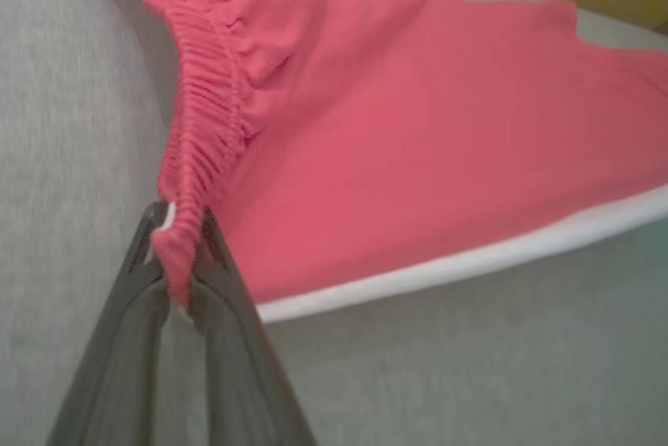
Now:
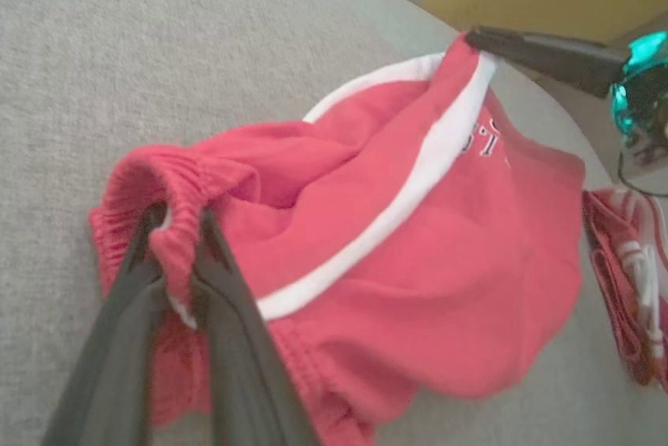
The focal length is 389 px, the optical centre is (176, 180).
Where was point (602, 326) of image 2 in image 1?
out of view
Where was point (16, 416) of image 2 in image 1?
out of view
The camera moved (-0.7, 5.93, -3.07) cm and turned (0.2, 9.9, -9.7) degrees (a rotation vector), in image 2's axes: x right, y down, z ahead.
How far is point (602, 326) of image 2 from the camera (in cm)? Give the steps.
Match in image 1: out of view, so can't triangulate
Estimated depth ~ 27.3 cm
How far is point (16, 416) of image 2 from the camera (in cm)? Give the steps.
Match in image 1: out of view, so can't triangulate
Estimated depth ~ 9.4 cm
